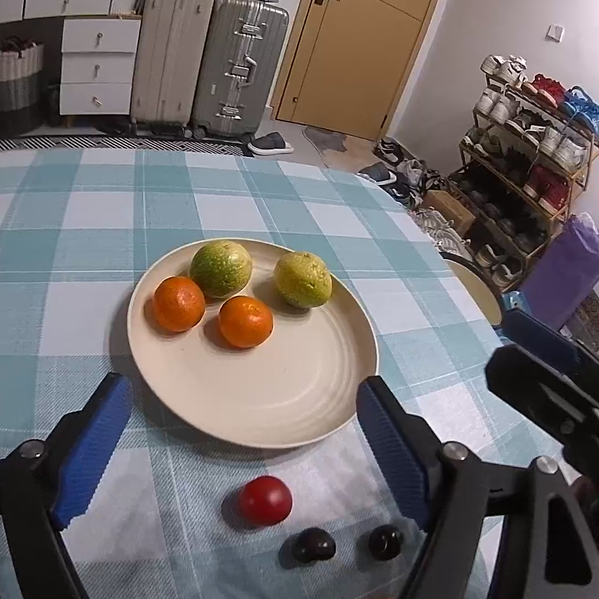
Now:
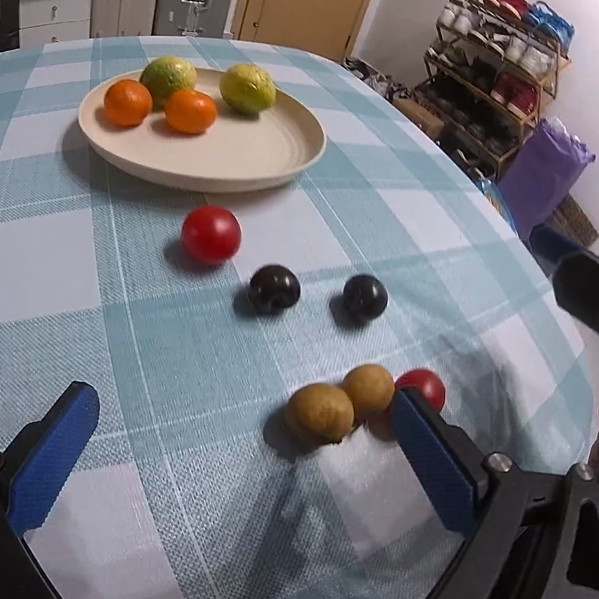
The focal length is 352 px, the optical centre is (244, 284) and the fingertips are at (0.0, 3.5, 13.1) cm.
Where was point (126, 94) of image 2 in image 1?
[178, 300]
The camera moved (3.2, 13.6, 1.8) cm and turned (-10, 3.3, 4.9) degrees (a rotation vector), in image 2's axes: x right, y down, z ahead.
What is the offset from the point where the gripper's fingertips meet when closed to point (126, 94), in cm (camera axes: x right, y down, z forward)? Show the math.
In image 1: (178, 300)
Lens distortion: too large to triangulate
Depth ≈ 26.3 cm
Right of the camera ≈ -10.3 cm
Down from the camera ≈ -16.6 cm
From the fingertips = (right, down, depth) − fingertips = (-10.3, -16.6, 26.3) − (0.0, 3.5, 13.1) = (-10.3, -20.1, 13.2) cm
Is that point where the fingertips would close? no
